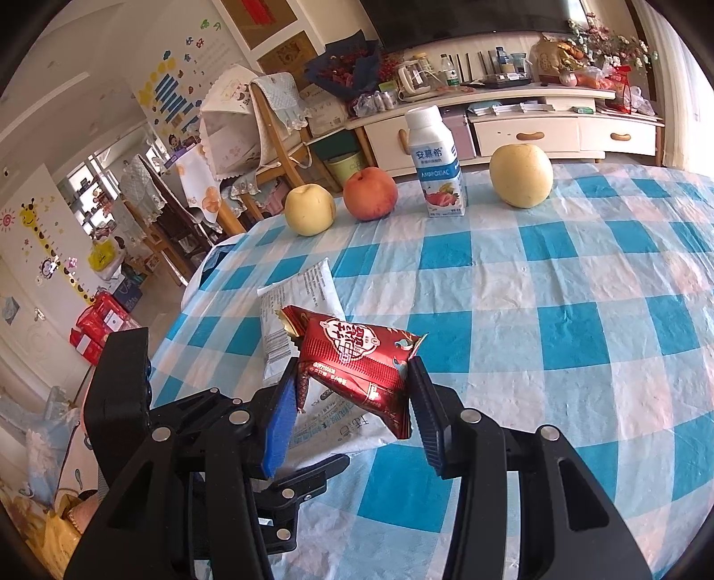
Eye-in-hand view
> How much is the width of the apple @ [370, 194] in metres? Leave out the unit.
0.076
> between the bucket @ [343, 166] and the apple @ [370, 194] which is further from camera
bucket
